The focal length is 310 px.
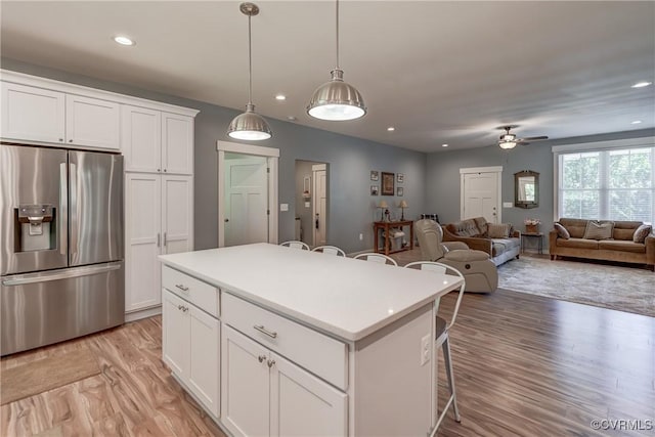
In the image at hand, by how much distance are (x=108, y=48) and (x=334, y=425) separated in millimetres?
3382

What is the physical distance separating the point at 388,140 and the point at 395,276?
5914 mm

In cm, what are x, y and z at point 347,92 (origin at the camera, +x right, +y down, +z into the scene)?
(11, -67, 166)

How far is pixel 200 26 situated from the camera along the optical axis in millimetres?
2412

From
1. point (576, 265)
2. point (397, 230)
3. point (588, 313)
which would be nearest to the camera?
point (588, 313)

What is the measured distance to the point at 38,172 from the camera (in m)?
2.69

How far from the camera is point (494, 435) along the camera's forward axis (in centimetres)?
174

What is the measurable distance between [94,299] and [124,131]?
172 centimetres

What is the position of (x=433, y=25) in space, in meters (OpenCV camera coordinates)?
(0.82, -1.49, 2.39)

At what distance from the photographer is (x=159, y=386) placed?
2.21 meters

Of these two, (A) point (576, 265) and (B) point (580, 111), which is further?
(A) point (576, 265)

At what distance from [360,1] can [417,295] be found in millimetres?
1943

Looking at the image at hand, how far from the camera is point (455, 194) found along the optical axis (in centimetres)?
870

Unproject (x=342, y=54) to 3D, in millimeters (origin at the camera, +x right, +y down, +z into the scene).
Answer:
(136, -1502, 2850)

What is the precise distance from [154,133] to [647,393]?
4773 mm

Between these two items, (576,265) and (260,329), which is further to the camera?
(576,265)

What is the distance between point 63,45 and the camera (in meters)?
2.69

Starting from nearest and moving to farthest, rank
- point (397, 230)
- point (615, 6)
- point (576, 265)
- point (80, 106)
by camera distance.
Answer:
point (615, 6) → point (80, 106) → point (576, 265) → point (397, 230)

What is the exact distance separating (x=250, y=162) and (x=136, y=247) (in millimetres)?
2446

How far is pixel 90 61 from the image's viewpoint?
118 inches

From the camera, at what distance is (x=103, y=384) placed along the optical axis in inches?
88.6

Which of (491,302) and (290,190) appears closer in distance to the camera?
(491,302)

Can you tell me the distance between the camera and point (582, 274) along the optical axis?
5309mm
